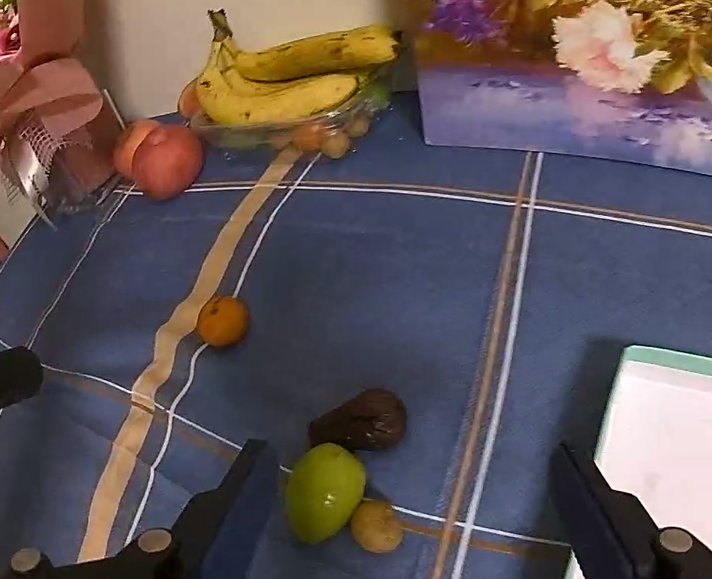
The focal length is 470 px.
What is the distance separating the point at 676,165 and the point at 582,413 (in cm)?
23.0

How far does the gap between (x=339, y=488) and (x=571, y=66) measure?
32.2 centimetres

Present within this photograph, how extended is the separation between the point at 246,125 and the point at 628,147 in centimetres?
32.4

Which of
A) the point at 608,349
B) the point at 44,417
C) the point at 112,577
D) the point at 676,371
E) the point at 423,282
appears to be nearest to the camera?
the point at 112,577

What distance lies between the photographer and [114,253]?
42.3 cm

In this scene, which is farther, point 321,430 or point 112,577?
point 321,430

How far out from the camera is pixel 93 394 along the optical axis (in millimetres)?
318

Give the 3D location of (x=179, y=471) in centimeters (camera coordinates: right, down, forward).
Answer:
(-11.3, 11.0, 26.3)

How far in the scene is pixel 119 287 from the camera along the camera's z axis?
38.7cm

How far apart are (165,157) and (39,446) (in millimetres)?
285

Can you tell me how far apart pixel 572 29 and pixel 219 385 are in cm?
34.9

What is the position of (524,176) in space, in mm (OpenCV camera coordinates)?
(127, -89, 337)

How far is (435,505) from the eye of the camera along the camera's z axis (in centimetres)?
21.6

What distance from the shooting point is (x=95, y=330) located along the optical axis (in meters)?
0.363

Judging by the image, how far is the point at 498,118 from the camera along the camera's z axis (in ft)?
1.142

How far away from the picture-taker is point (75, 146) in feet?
1.437

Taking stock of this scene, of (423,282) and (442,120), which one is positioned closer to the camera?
(423,282)

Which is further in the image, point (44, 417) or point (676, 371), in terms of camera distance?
point (44, 417)

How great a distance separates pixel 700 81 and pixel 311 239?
320mm

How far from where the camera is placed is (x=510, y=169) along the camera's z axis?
0.345 m

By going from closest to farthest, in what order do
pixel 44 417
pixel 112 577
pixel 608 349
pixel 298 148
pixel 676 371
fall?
pixel 112 577, pixel 676 371, pixel 608 349, pixel 44 417, pixel 298 148

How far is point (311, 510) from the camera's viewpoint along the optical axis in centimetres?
20.4

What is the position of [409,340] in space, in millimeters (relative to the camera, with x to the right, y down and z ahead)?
(31, 30, 276)
